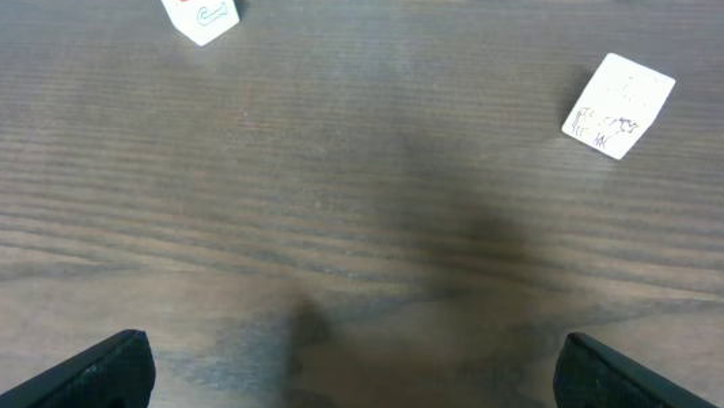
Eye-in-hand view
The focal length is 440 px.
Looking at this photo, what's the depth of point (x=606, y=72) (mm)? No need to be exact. approx. 199 mm
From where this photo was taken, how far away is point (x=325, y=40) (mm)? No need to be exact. approx. 256 mm
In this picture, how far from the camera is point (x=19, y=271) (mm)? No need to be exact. approx. 193 mm
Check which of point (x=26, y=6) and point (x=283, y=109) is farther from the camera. point (x=26, y=6)
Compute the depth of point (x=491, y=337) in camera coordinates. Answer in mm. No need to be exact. approx. 176 mm
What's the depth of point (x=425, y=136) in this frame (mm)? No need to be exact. approx. 222 mm
